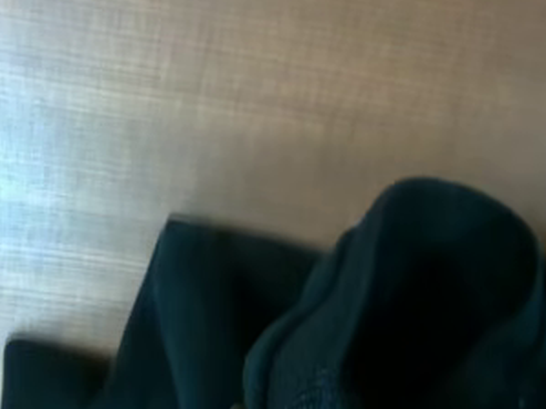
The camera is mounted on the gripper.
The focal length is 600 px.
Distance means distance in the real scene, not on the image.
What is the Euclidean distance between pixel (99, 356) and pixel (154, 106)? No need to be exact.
107 millimeters
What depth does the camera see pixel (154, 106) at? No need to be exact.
249 millimeters
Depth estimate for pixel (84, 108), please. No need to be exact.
248 millimeters
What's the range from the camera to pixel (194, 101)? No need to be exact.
250 millimeters
